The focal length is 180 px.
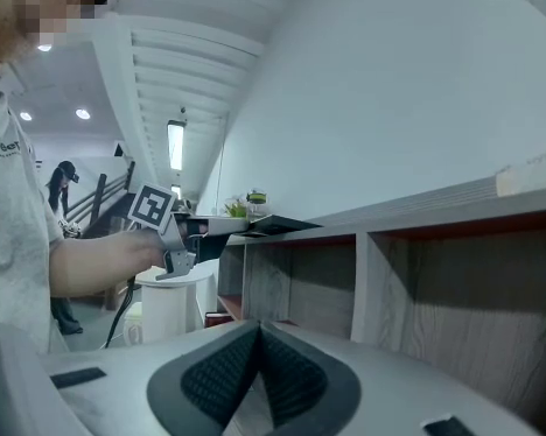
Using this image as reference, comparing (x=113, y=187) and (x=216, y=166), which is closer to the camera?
(x=216, y=166)

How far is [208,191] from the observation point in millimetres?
2359

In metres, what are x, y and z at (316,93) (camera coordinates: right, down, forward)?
(0.129, -0.362, 0.453)

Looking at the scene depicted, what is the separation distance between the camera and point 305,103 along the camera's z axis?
0.505m

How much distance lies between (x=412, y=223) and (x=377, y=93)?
0.308 metres

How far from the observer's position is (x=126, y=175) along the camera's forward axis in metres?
4.243

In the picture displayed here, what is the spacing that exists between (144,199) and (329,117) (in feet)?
1.417

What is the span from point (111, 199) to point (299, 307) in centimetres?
536.2

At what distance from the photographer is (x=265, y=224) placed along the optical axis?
0.241m

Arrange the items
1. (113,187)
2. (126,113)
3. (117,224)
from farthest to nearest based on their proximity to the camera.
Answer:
(113,187) → (117,224) → (126,113)

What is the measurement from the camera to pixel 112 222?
5.765 ft

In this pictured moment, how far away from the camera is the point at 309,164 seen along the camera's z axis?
0.452 m

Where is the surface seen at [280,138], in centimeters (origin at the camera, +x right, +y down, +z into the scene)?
(3.0, -29.7, 62.8)

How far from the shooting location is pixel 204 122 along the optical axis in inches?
78.94

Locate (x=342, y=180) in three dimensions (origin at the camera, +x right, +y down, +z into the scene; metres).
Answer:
(0.142, -0.078, 0.346)

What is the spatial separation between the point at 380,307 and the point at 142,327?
47.72 inches

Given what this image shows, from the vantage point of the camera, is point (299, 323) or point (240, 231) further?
point (299, 323)

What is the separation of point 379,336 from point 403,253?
3.84 inches

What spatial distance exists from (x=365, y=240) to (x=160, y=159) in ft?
11.354

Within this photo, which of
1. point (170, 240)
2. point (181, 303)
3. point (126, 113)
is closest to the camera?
point (170, 240)

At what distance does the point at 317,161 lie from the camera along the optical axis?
1.393 ft

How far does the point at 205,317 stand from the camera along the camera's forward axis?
55.2 centimetres

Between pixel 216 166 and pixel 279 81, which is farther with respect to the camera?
pixel 216 166
